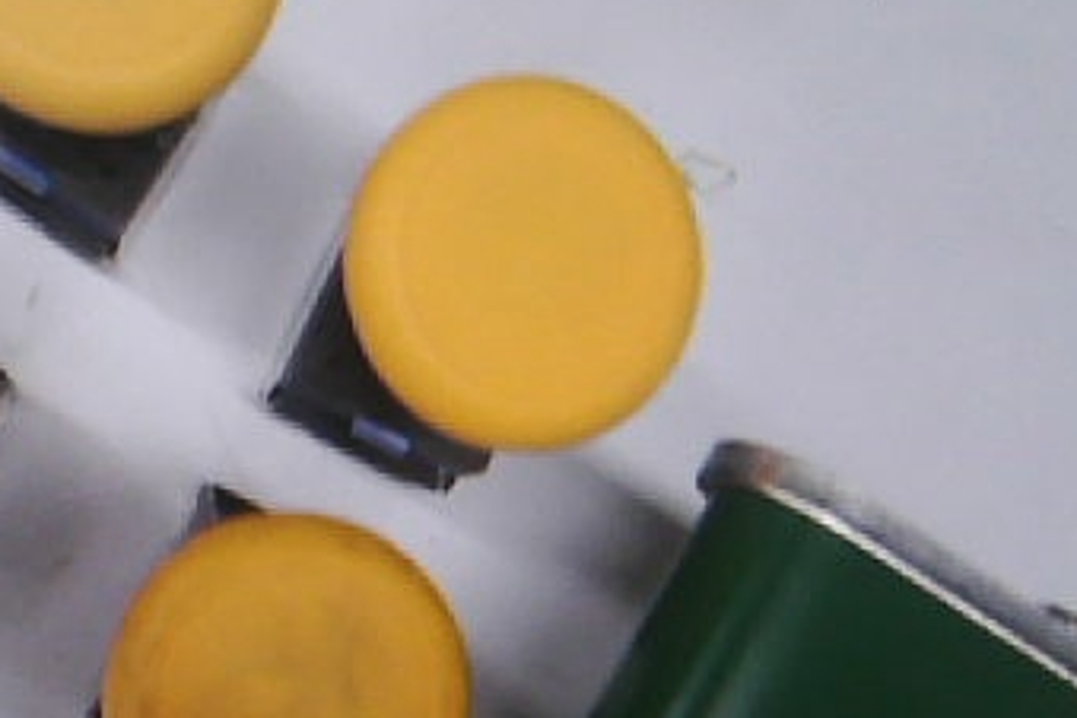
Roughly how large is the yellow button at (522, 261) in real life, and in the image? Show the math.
Actual size ≈ 3.8 cm
Endpoints: (522, 77), (522, 446)
Size in pixels = 446 − 77 = 369 px
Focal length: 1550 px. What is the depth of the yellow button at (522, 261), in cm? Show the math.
Distance = focal length × actual size / size in pixels = 1550 × 3.8 / 369 = 16.0 cm
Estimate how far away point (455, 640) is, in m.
0.164
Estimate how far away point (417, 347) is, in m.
0.161
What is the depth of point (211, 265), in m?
0.232
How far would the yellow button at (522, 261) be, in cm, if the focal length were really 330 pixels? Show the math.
Distance = focal length × actual size / size in pixels = 330 × 3.8 / 369 = 3.4 cm
